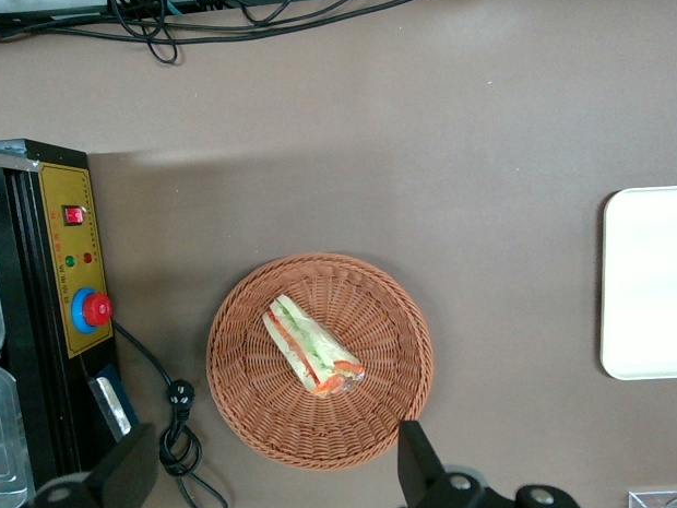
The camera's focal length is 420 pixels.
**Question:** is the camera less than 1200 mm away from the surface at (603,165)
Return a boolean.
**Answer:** true

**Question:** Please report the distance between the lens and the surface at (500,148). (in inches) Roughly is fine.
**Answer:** The depth is 23 in.

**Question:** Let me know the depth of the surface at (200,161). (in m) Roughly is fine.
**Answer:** Depth: 0.59 m.

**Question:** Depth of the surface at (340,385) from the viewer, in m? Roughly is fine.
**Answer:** It's about 0.51 m away.

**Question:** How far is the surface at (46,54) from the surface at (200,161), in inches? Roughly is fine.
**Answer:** Roughly 10 in in a straight line.

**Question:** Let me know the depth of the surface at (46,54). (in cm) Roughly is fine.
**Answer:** The surface at (46,54) sits about 58 cm away.

